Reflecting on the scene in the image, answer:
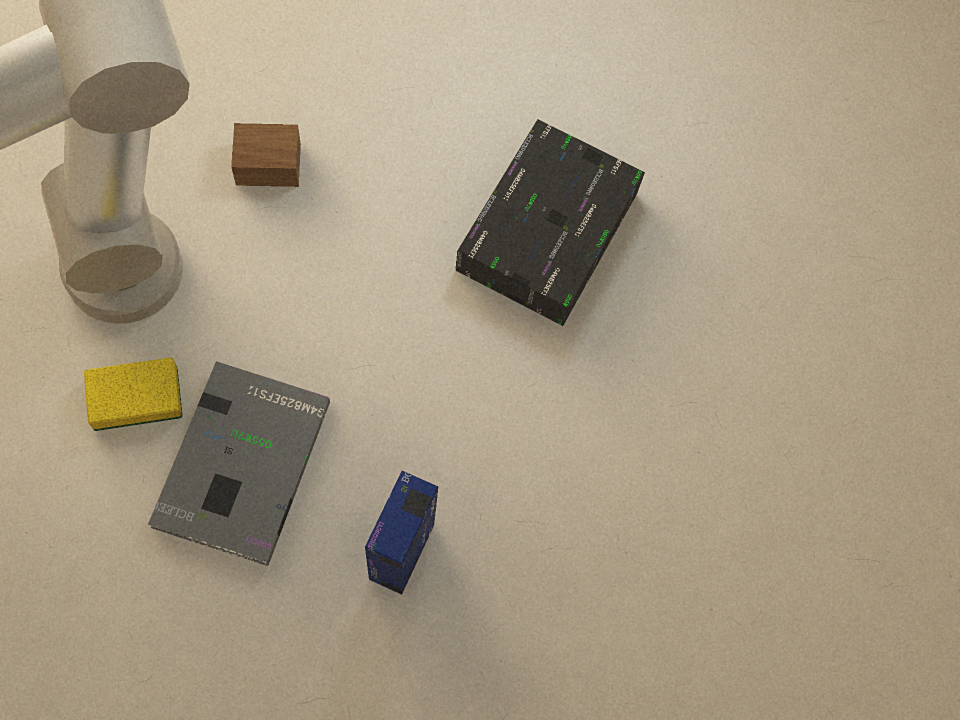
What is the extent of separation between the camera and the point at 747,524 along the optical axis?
1488mm

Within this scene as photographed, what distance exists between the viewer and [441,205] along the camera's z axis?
63.37 inches

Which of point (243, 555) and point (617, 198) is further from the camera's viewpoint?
point (617, 198)

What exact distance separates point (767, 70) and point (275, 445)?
828mm

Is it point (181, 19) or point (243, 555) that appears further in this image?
point (181, 19)

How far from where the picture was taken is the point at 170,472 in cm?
145.0

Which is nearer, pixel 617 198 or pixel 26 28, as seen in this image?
pixel 617 198

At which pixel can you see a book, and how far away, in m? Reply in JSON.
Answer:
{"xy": [240, 463], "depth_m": 1.459}

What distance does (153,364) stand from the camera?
148.2cm

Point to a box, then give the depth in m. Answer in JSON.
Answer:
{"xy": [401, 532], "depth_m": 1.279}

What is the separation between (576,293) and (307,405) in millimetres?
345

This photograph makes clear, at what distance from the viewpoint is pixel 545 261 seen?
5.004 feet

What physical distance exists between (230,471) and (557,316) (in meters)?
0.430

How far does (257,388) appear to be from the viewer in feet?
4.893

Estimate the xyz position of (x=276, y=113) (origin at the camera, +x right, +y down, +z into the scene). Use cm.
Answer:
(-26.3, -31.9, 164.2)

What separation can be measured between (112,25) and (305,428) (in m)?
0.540

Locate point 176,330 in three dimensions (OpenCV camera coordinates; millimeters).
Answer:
(-366, -36, 1530)

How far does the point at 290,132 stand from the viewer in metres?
1.580

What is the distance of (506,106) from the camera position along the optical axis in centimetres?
166.6
